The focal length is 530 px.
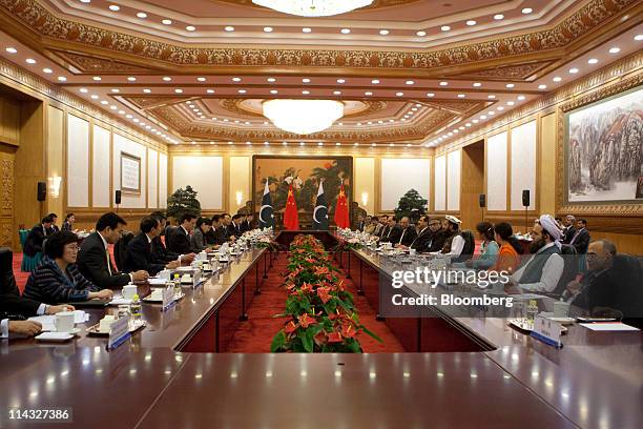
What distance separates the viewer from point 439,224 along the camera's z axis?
26.1ft

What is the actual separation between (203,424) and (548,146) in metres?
11.2

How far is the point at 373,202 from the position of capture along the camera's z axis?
19.4m

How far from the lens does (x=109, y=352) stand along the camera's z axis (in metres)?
1.92

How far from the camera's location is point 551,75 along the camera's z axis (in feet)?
30.6

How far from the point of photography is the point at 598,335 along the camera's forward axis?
2283 mm

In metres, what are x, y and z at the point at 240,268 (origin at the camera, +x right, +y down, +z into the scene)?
(-0.78, 0.52, 5.02)

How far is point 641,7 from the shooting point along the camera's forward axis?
6.35 metres

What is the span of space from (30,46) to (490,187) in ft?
35.8

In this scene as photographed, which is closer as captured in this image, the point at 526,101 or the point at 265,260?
the point at 265,260

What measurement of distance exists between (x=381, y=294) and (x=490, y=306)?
2.56 meters

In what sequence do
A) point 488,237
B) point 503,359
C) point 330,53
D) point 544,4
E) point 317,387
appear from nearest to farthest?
point 317,387 < point 503,359 < point 488,237 < point 544,4 < point 330,53

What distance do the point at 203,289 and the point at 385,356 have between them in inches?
76.0

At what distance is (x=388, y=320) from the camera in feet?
17.0

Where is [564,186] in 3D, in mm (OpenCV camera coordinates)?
(4780, -547, 10328)

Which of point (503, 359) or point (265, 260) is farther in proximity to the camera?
point (265, 260)

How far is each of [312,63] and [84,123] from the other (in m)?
6.23

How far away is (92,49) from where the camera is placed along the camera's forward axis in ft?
26.8

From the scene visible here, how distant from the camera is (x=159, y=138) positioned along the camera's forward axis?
57.7 ft

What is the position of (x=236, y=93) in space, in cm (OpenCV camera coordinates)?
(-176, -252, 1092)

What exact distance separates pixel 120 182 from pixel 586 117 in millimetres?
11475

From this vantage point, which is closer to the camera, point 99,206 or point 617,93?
point 617,93

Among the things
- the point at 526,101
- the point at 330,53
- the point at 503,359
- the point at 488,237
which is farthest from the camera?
the point at 526,101
